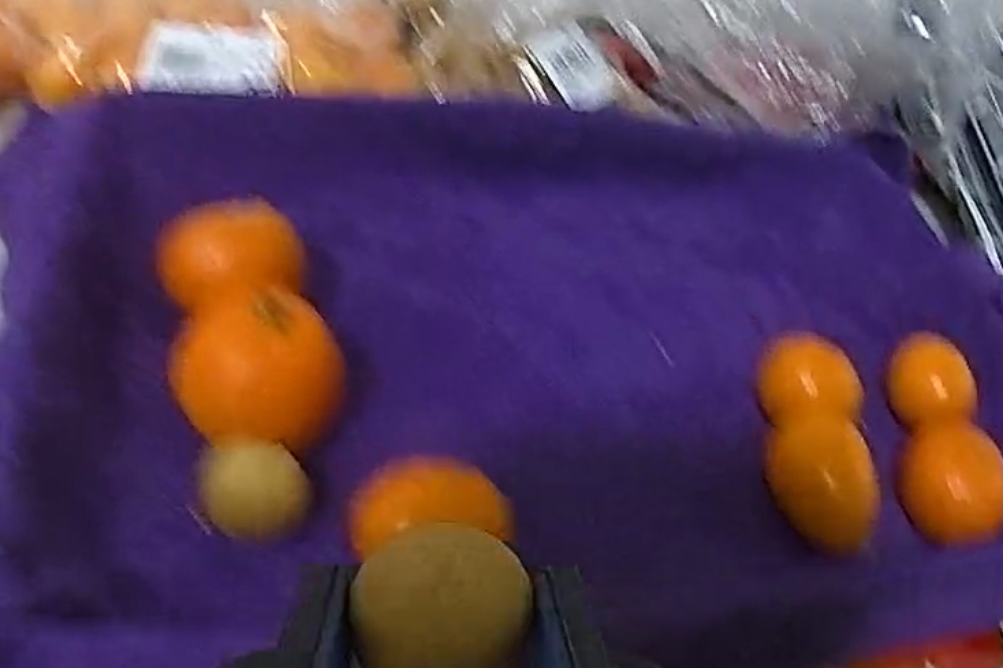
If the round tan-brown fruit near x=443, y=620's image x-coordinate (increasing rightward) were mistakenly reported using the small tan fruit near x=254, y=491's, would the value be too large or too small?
too small

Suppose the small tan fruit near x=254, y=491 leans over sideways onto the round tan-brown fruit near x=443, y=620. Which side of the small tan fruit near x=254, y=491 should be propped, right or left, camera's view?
right

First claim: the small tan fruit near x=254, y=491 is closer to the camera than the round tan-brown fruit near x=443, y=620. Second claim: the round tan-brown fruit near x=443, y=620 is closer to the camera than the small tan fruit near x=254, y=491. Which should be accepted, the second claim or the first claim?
the second claim

